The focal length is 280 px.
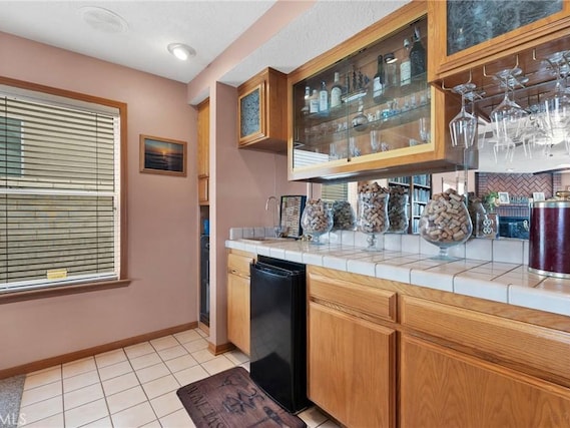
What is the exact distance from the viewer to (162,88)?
9.27 ft

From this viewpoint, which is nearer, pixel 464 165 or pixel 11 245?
pixel 464 165

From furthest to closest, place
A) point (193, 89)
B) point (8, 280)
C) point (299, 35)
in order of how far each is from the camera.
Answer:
1. point (193, 89)
2. point (8, 280)
3. point (299, 35)

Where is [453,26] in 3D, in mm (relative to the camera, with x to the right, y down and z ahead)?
(684, -761, 1148)

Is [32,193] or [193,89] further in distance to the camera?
[193,89]

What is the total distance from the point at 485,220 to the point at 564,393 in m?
0.81

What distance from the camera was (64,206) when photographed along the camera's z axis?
237 cm

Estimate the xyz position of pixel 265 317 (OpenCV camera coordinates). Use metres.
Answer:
(-0.12, 0.68, 1.87)

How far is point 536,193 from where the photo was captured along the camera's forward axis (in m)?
1.29

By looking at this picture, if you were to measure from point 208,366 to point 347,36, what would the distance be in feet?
8.45

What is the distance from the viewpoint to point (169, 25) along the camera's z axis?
2.04 m

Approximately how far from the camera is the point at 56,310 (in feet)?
7.55

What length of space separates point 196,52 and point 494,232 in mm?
2481

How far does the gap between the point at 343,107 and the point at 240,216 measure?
127cm

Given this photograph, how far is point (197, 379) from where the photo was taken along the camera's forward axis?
2.09 metres

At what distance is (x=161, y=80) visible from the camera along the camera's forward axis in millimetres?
2818

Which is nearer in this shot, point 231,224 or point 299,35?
point 299,35

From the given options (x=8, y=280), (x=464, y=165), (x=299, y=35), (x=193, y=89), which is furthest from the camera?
(x=193, y=89)

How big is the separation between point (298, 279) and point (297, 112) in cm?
136

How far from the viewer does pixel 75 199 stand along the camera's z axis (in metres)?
2.42

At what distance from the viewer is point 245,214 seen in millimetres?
2657

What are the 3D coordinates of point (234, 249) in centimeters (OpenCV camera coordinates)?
(-42, 30, 243)

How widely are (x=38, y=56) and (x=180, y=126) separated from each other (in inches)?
45.2
